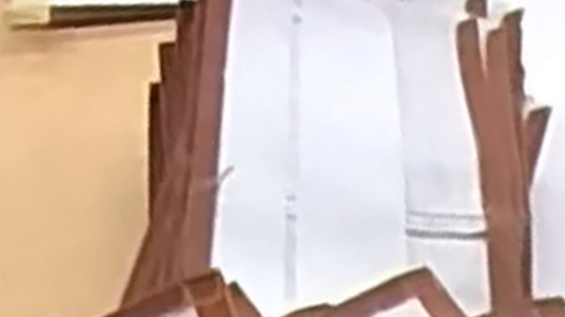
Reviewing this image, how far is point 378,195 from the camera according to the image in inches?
18.41

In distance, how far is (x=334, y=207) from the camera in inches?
18.25

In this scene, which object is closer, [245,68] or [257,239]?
[257,239]

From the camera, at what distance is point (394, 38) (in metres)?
0.531

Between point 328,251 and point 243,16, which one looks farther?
point 243,16

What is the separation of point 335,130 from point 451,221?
0.058m

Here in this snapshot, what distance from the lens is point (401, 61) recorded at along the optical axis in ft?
1.710

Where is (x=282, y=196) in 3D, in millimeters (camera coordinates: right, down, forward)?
(0, 13, 466)

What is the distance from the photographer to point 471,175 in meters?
0.472

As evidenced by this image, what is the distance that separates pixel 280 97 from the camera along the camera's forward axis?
499 millimetres

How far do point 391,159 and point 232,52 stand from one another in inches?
2.84

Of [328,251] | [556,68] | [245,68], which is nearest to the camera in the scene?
[328,251]

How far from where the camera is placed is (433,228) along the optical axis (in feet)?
1.503

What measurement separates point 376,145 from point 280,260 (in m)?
0.060

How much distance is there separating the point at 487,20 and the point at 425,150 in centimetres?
9.4

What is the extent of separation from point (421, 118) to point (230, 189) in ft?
0.261

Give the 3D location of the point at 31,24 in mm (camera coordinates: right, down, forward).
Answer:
(-123, -66, 691)

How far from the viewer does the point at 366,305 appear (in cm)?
39.1

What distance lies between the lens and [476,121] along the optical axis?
500 mm

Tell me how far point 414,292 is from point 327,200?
79 mm

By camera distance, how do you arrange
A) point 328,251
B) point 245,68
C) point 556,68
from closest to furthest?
point 328,251, point 245,68, point 556,68

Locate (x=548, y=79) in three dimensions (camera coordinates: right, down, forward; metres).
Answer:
(0.118, -0.035, 0.609)

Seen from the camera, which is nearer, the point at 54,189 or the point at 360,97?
the point at 360,97
